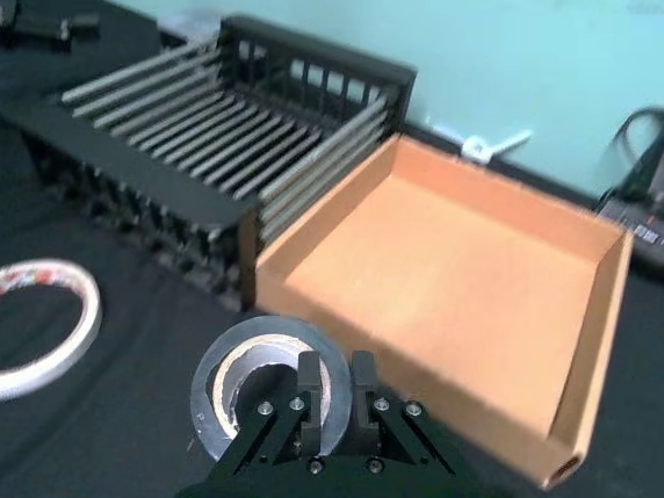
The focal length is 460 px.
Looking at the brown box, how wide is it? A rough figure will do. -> About 8 inches, judging by the image.
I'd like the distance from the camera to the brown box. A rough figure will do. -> Approximately 13 inches.
